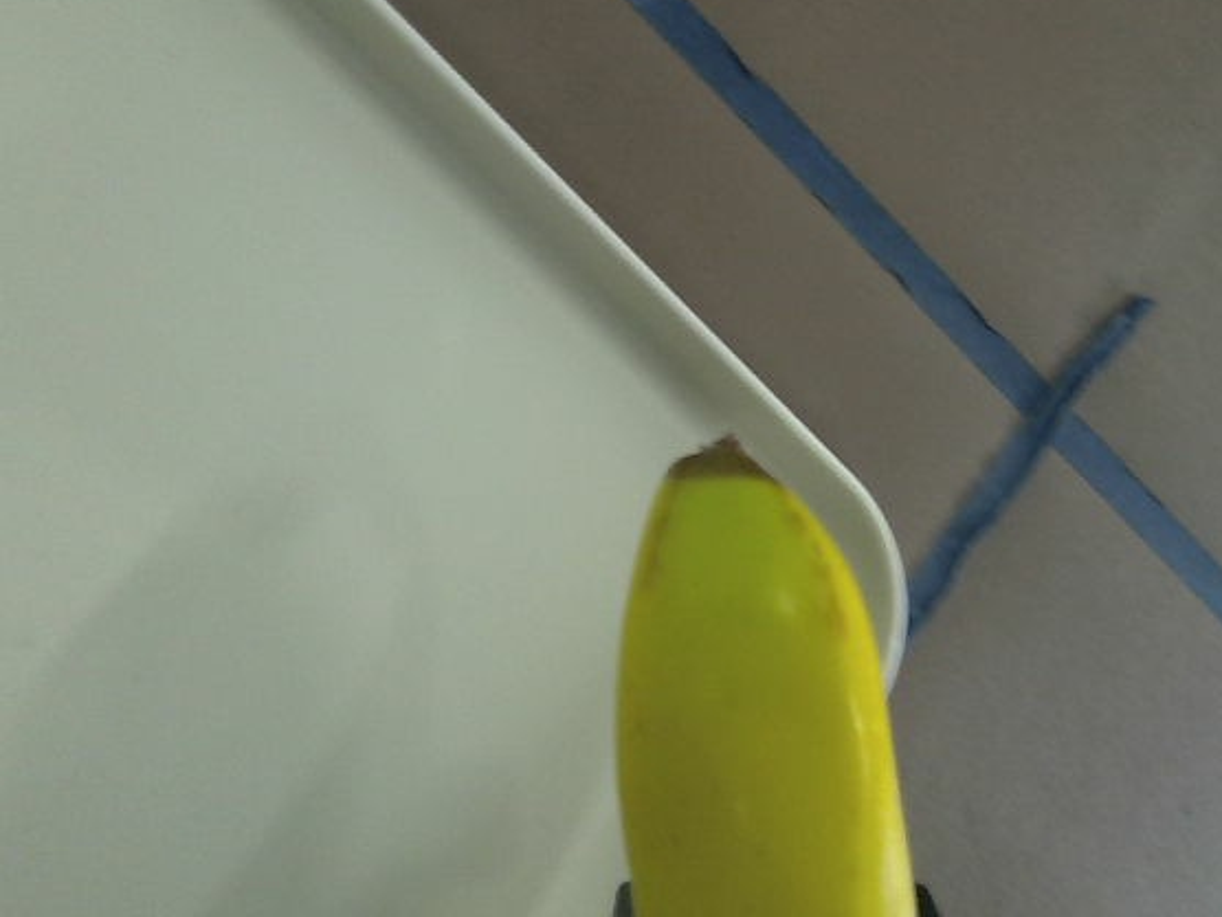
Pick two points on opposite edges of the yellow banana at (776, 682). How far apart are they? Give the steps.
Actual size ≈ 3.3 cm
Edges: (617, 701), (879, 670)
Size in pixels = sqrt((879 - 617)^2 + (701 - 670)^2) = 264 px
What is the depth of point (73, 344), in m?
0.173
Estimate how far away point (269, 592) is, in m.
0.180
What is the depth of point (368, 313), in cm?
18.6
